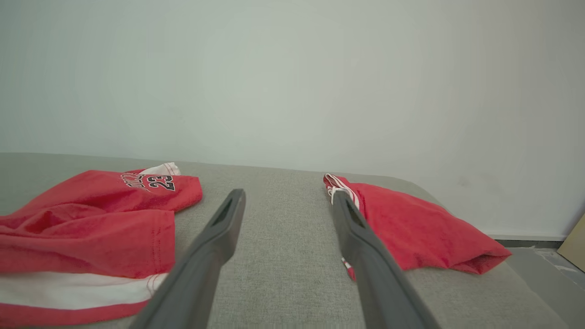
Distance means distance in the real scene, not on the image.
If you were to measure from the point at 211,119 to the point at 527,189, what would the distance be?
3.445 feet

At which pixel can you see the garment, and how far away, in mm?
(91,220), 204 mm

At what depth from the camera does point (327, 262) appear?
0.254 meters

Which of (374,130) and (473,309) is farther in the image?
(374,130)

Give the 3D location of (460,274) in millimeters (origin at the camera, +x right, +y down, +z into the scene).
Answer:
(204, 134, 267)

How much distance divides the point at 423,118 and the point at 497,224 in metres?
0.548

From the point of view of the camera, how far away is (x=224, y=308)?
0.652 feet

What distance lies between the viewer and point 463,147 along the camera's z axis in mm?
673

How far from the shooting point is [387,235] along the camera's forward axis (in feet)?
0.901

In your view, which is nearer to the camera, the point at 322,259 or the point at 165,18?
the point at 322,259

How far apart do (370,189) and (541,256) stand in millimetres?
1020

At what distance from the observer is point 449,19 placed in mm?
537

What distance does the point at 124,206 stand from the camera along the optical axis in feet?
0.805

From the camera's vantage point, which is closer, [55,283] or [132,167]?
[55,283]

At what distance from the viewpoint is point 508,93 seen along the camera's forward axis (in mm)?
610

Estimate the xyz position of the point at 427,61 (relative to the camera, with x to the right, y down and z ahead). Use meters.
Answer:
(0.350, -0.266, 0.575)

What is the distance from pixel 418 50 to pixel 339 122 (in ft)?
0.873

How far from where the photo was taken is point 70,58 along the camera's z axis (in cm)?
54.6
